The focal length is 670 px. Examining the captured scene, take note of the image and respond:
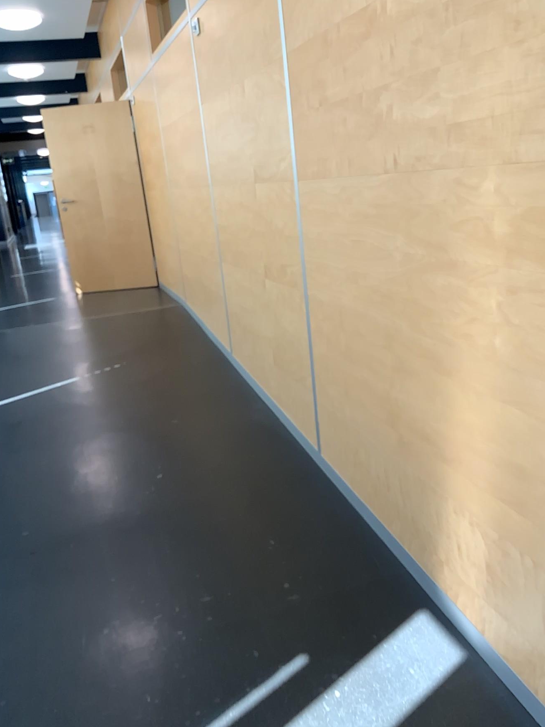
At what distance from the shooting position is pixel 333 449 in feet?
9.89

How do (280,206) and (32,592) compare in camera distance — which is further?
(280,206)

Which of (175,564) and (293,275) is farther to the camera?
(293,275)

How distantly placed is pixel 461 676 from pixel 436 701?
0.40 ft

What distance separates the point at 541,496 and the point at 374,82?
1.31 m

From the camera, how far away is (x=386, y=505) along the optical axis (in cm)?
256

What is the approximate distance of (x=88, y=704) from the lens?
2.00m

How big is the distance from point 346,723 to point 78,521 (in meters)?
1.54

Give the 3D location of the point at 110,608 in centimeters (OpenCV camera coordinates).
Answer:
(-58, 87, 238)

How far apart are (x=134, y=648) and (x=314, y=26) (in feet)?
7.38

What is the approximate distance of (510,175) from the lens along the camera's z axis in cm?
154

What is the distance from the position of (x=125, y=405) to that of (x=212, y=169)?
5.19 ft

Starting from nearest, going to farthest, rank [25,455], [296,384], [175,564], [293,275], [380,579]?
[380,579] → [175,564] → [293,275] → [296,384] → [25,455]

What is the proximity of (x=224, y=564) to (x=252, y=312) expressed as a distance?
1722 millimetres

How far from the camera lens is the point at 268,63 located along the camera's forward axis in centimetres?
294

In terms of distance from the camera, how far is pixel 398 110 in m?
1.95

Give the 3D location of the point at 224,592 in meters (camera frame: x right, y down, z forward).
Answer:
(-0.17, 0.83, 2.42)

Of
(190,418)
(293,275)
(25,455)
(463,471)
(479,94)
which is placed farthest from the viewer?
(190,418)

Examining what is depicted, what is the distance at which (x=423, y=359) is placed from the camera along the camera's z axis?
82.3 inches

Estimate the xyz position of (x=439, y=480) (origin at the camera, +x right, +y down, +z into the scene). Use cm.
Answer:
(53, 37, 212)

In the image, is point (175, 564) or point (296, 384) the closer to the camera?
point (175, 564)

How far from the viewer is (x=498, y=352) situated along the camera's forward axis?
1711mm

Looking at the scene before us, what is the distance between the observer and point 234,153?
3.69 m
